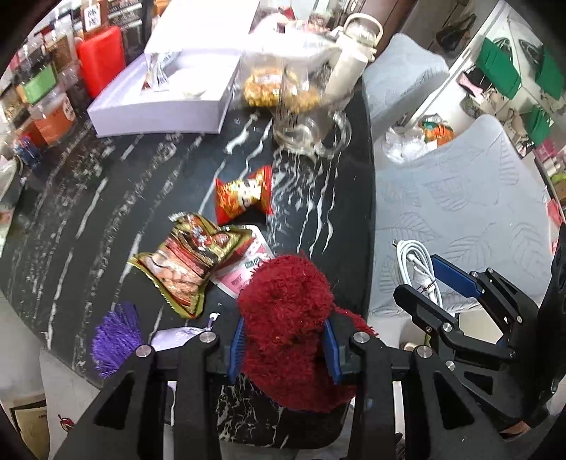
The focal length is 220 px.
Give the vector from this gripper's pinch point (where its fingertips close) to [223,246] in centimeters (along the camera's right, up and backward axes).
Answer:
(-5.2, 2.9, -5.7)

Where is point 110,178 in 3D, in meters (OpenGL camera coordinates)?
(-0.227, 0.081, -0.215)

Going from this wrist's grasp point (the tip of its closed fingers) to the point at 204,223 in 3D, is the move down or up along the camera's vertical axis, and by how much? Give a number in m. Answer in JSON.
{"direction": "up", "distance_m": 0.050}

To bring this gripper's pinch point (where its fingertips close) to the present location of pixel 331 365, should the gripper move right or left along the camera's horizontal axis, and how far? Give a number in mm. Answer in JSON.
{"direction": "right", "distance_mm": 19}

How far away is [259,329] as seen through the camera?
88 mm

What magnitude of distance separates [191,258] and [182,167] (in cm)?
13.5

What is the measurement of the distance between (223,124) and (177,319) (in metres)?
0.268

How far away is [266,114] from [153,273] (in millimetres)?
287

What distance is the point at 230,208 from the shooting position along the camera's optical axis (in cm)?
21.2

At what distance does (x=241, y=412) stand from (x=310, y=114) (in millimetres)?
326

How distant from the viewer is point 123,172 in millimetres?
222

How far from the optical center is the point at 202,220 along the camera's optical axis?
0.192 m

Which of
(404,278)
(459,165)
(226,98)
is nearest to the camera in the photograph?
(404,278)

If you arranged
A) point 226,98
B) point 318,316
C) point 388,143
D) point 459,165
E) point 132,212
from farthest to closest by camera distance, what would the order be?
1. point 388,143
2. point 459,165
3. point 226,98
4. point 132,212
5. point 318,316

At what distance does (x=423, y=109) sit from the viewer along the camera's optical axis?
1.325 meters

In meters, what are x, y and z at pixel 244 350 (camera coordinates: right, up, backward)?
(-0.017, -0.050, -0.089)

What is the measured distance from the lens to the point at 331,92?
1.035ft

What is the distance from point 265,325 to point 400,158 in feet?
5.961

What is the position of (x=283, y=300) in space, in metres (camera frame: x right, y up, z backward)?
(0.001, -0.025, -0.086)

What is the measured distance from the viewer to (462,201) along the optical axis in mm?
333

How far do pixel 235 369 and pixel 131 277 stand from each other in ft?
0.598

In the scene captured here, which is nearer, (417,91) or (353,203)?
(353,203)

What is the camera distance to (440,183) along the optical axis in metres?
0.390

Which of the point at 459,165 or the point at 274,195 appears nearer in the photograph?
the point at 274,195

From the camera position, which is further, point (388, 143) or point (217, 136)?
point (388, 143)

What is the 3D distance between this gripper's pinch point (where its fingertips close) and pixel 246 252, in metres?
0.093

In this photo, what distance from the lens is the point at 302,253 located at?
236 millimetres
